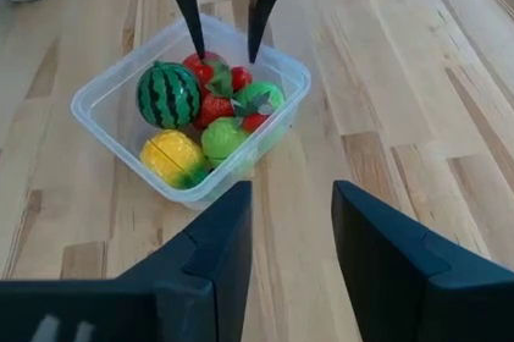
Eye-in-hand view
**Question:** L/R offset to the dark-striped watermelon at (x=167, y=95) from the tips (inches)? Roughly is fine. Say it as you would aloud.
**Answer:** left: four inches

**Question:** What distance is the tupperware at (x=292, y=73) from the robot's fingertips (inches)? Roughly is fine. Say it as you would aloud.
**Answer:** eleven inches

**Question:** how far do the fingers have to go forward to get to the dark-striped watermelon at (x=167, y=95)
[inches] Roughly is fine. Say it as you would aloud.
**Answer:** ten inches

